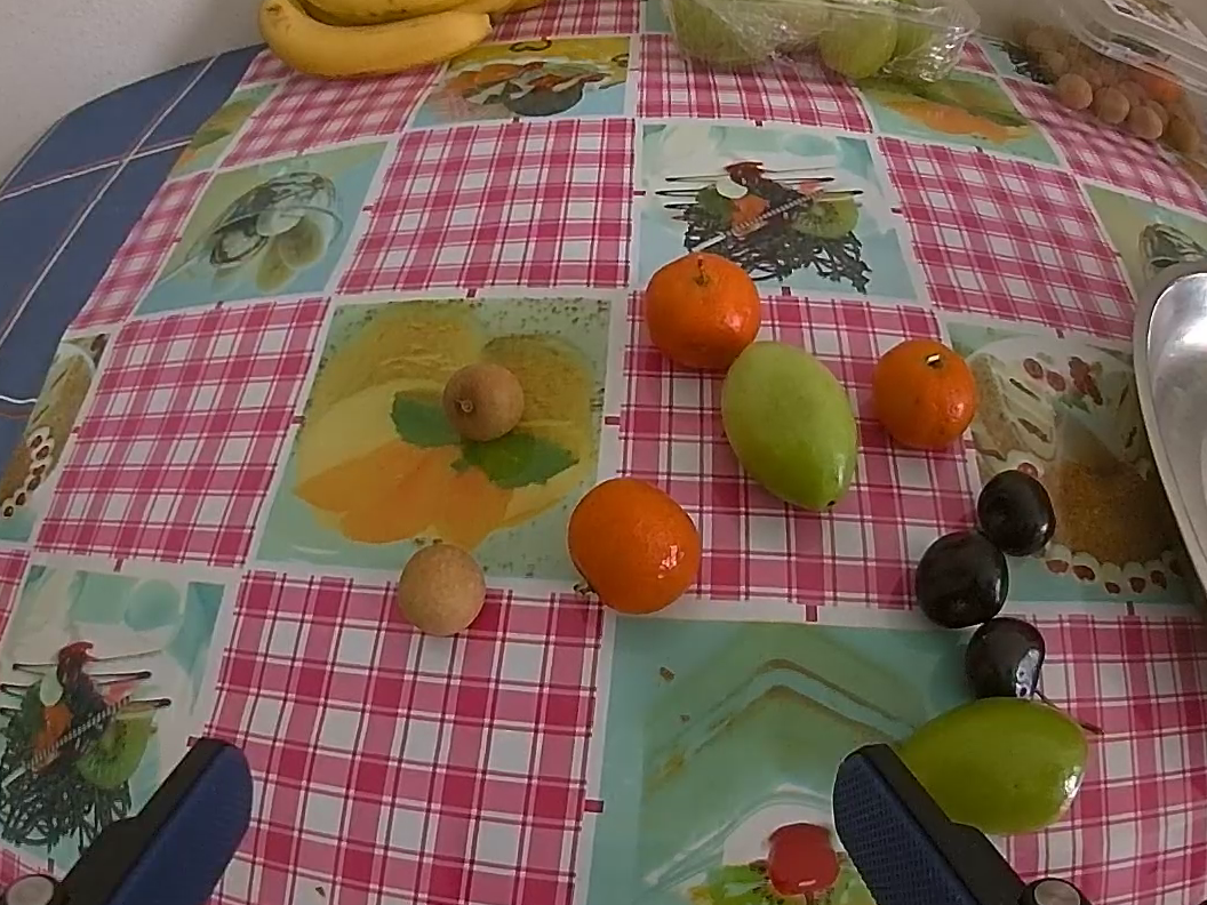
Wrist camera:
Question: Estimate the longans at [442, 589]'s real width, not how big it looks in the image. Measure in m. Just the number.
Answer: 0.024

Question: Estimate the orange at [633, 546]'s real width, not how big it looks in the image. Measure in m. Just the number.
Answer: 0.032

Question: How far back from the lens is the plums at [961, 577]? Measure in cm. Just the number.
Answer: 16.8

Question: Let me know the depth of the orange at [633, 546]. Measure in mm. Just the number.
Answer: 177

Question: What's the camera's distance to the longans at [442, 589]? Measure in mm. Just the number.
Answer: 190

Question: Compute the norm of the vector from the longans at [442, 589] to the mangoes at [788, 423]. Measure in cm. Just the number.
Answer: 10.6

